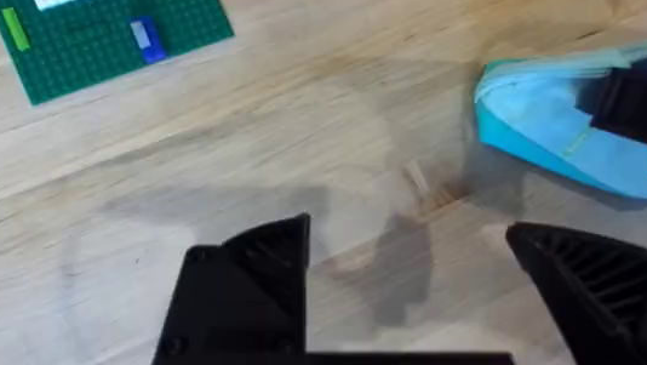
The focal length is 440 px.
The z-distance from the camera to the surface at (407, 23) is 394 mm.
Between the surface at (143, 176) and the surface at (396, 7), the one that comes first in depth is the surface at (143, 176).
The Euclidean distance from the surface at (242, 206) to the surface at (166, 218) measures 58 mm.
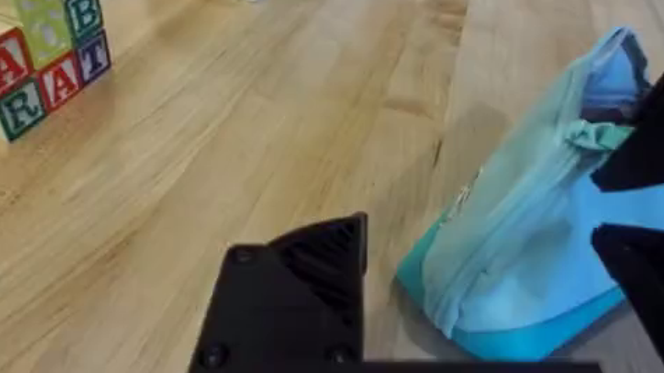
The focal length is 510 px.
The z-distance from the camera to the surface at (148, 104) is 335 mm.
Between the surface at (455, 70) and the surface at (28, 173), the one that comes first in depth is the surface at (28, 173).
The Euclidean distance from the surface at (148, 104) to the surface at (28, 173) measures 82 mm.
